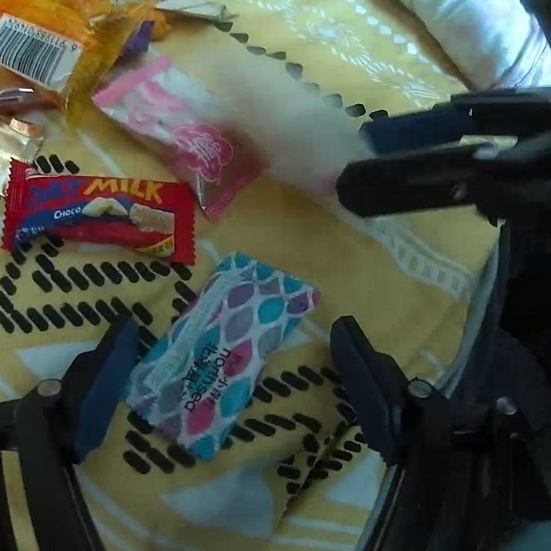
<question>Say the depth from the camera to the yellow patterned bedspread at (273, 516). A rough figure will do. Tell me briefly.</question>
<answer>About 88 millimetres.</answer>
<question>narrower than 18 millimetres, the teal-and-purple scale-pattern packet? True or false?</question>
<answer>False.</answer>
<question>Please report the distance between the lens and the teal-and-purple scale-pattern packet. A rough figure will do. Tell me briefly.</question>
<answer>Roughly 100 millimetres.</answer>
